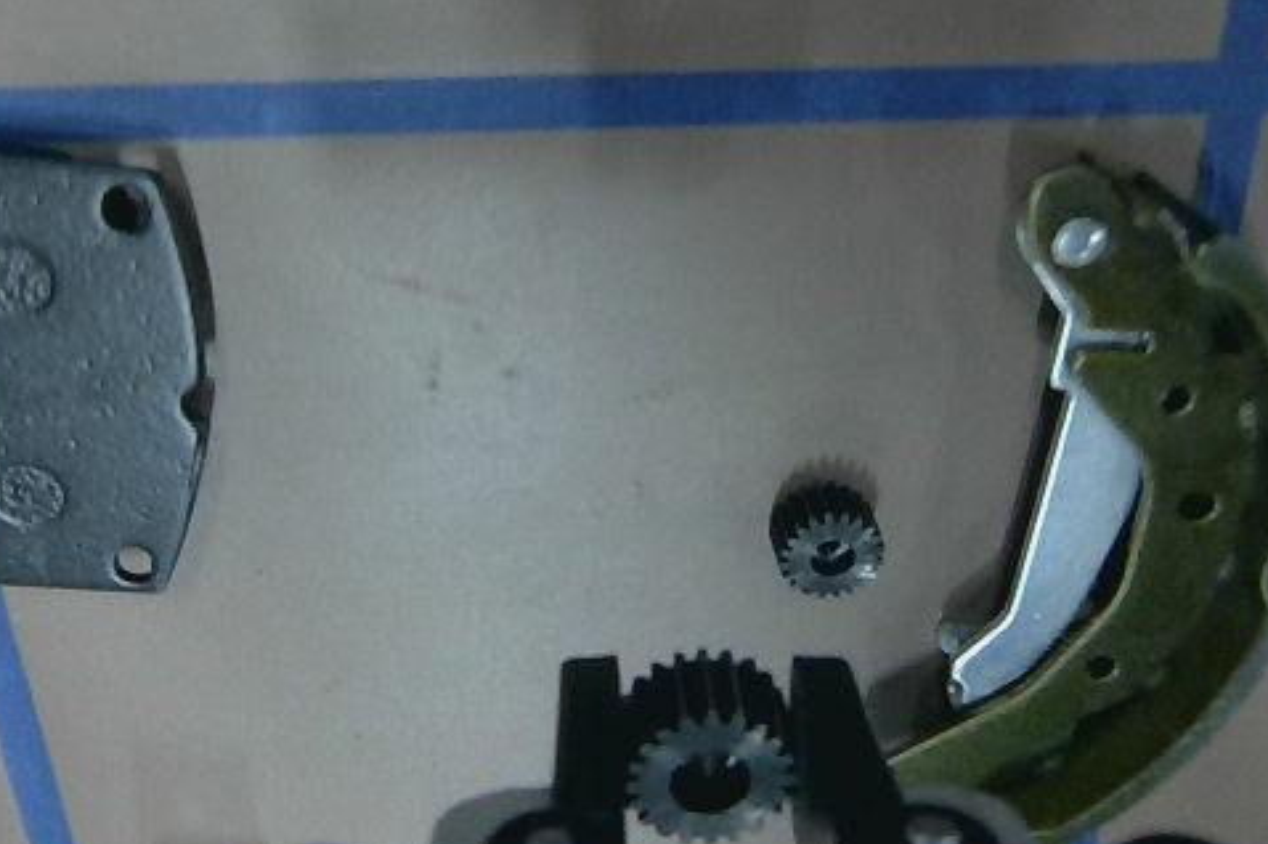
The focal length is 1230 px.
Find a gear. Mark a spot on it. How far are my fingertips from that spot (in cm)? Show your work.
Where the fingertips would meet: pixel (704, 735), depth ≈ 16.0 cm
Gear: pixel (712, 765), depth ≈ 13.8 cm
Forward = object depth - fingertip depth = 13.8 - 16.0 = -2.2 cm
Right of the fingertips ≈ -0.1 cm
Down from the fingertips ≈ -0.5 cm
Straight-line distance = sqrt(forward^2 + right^2 + down^2) = sqrt((-2.2)^2 + (-0.1)^2 + (-0.5)^2) = 2.3 cm
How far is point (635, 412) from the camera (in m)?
0.242
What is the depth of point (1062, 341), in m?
0.226
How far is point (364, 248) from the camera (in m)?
0.223
